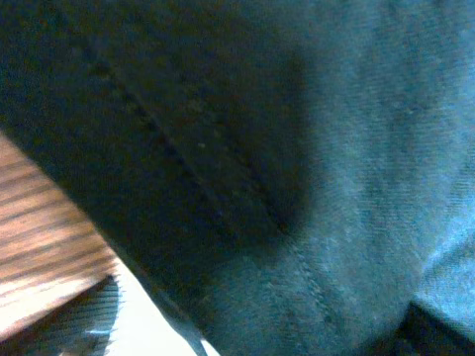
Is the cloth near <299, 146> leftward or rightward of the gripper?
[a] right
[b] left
a
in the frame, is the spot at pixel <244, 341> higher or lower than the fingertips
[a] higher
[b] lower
b
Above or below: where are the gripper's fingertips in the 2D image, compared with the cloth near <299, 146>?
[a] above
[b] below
b
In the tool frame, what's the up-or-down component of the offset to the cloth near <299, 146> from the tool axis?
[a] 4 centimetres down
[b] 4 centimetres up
b
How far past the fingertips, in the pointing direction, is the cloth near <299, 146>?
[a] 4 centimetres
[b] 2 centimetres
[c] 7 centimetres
b
